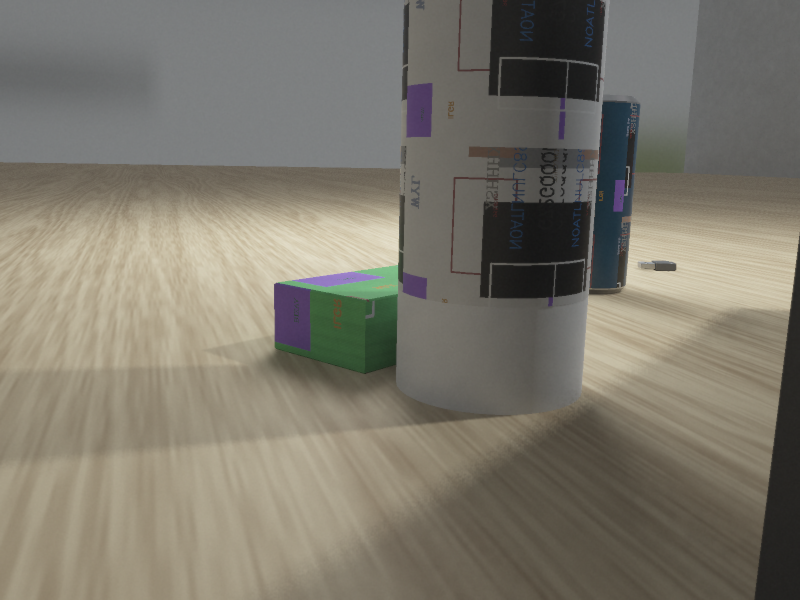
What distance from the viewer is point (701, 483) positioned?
0.718ft

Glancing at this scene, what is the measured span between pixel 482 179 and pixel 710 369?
0.156 metres

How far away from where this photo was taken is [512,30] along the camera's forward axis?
0.248 metres

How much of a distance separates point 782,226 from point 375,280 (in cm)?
94.7

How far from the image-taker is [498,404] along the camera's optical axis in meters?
0.272

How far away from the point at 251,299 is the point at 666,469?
30.8cm

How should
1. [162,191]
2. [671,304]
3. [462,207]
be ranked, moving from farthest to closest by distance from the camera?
1. [162,191]
2. [671,304]
3. [462,207]

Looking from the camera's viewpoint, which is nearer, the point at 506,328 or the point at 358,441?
the point at 358,441

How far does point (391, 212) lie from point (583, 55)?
956 mm

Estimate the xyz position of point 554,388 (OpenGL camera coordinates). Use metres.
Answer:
(0.057, -0.033, -0.278)

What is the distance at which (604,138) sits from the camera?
495mm

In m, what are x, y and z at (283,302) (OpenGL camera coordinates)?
(-0.054, -0.001, -0.348)

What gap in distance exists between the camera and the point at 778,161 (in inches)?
188.55

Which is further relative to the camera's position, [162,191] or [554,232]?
[162,191]

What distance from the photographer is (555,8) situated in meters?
0.248

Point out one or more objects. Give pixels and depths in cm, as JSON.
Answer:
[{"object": "plug", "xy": [658, 265], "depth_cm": 63.4}]

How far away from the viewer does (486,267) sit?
0.864 feet

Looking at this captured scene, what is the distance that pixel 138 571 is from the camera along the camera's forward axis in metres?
0.167
